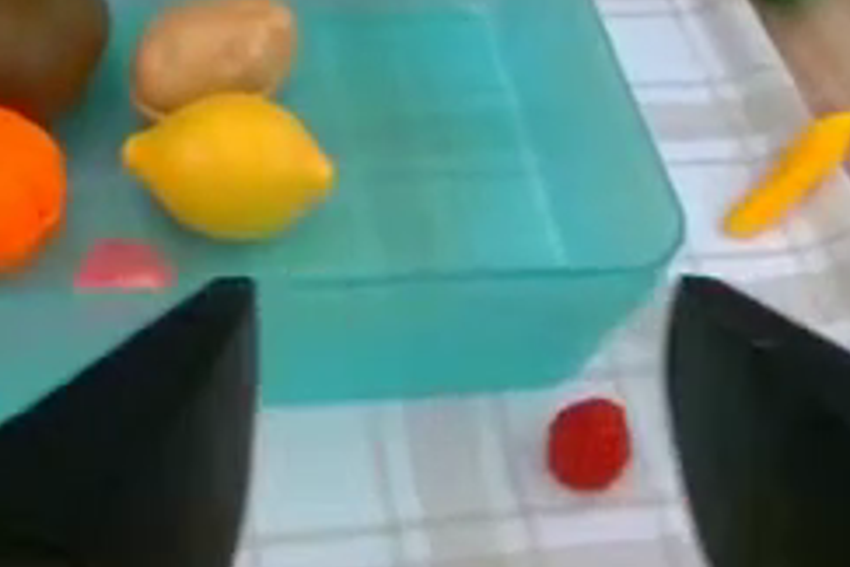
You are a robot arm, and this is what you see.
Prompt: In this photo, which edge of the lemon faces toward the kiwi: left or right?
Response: left

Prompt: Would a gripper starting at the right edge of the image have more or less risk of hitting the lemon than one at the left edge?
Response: less

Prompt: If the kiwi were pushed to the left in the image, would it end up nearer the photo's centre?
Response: no

